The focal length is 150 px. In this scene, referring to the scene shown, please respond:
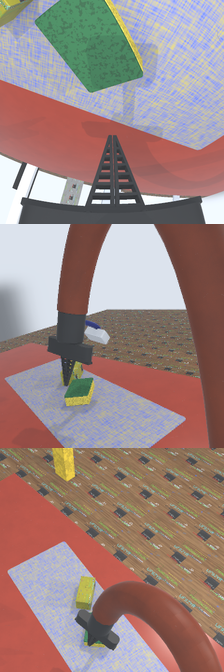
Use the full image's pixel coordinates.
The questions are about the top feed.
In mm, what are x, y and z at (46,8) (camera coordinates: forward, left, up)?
(115, 64, 105)

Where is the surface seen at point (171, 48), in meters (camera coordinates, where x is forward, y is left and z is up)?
(0.136, -0.061, 0.064)

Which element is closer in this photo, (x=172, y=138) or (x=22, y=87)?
(x=22, y=87)

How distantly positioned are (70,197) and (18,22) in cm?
239.9

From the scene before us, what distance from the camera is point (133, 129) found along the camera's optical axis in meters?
0.252

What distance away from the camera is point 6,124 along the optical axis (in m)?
0.323

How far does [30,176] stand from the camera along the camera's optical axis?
155.4 cm

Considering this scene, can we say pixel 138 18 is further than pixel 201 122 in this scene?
No

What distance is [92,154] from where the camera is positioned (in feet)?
1.181

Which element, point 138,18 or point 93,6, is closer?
point 93,6

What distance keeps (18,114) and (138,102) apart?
24.5 centimetres

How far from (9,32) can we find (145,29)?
0.520 ft

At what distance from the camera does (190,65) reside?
145 mm

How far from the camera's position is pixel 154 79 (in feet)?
0.553

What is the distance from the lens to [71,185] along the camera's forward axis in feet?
6.922

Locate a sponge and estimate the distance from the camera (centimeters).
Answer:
[92,42], 11.4 centimeters

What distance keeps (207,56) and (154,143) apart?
189mm

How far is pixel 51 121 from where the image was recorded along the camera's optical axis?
0.272 m
